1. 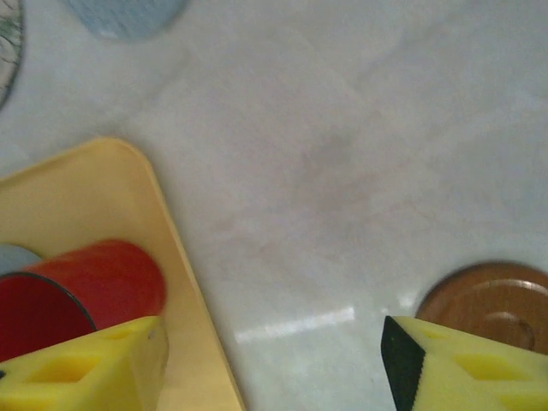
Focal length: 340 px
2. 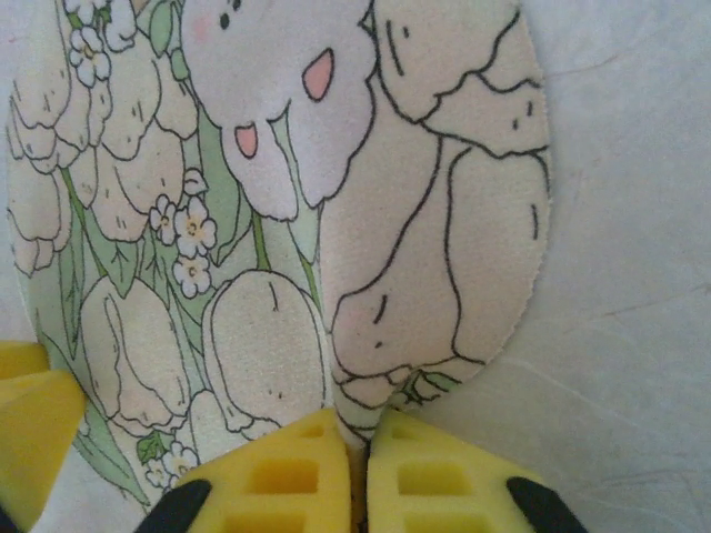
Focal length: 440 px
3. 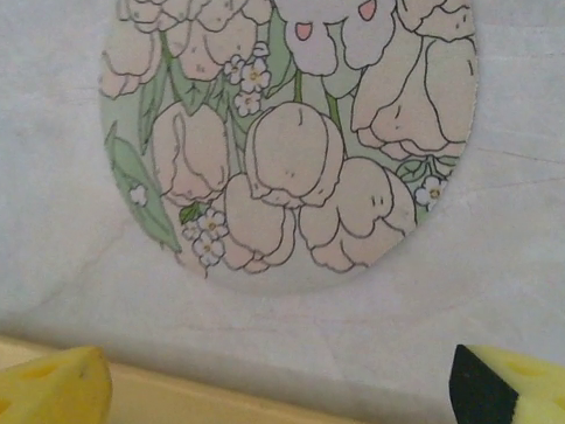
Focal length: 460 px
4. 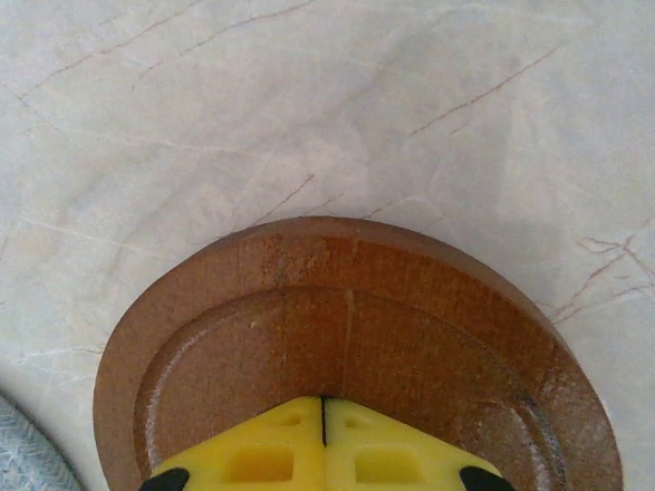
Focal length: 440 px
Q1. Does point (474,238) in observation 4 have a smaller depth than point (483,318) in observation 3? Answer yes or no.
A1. Yes

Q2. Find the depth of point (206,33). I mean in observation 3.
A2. 0.205 meters

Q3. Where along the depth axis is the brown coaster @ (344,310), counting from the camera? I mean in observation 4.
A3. 0.076 meters

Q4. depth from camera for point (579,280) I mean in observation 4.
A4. 0.078 meters

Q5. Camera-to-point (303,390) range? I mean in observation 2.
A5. 0.100 meters

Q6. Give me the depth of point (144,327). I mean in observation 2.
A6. 0.125 meters

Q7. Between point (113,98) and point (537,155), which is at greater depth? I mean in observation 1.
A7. Point (113,98)

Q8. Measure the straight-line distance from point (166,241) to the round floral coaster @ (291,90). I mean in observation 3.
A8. 0.098 meters

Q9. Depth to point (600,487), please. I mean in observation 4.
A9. 0.080 meters

